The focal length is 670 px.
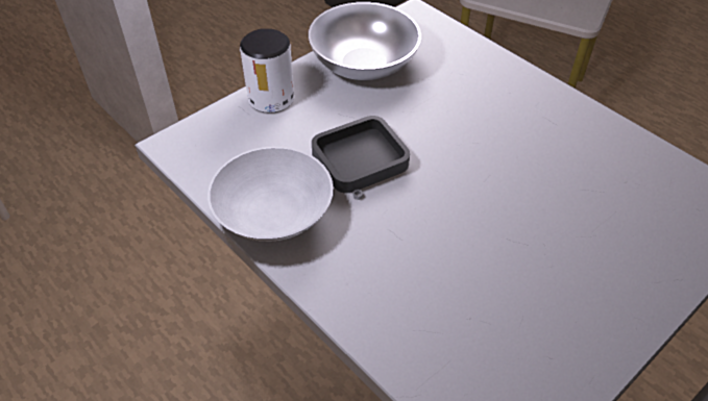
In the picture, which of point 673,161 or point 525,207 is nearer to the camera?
point 525,207

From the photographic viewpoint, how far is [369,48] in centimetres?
116.5

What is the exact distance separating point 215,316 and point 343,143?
3.348 feet

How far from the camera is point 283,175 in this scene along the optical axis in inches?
37.38

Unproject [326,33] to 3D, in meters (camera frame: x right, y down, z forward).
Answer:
(-0.046, -0.285, 1.153)

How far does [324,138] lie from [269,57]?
140 mm

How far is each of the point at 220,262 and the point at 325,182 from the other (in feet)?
3.793

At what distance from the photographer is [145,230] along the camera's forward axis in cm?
207.1

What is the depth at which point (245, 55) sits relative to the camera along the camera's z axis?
3.235 ft

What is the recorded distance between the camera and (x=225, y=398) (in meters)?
1.704

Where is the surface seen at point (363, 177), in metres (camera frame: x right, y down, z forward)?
(0.013, -0.032, 0.935)

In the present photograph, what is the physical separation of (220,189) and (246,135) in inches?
5.59

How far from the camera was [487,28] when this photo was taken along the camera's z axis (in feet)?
8.458

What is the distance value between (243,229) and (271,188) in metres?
0.087

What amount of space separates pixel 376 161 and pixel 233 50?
73.12 inches

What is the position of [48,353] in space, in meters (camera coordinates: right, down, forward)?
(-0.816, 0.409, 1.789)

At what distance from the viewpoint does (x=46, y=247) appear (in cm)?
202.7

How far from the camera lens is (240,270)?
77.62 inches

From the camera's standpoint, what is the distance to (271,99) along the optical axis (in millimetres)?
1034
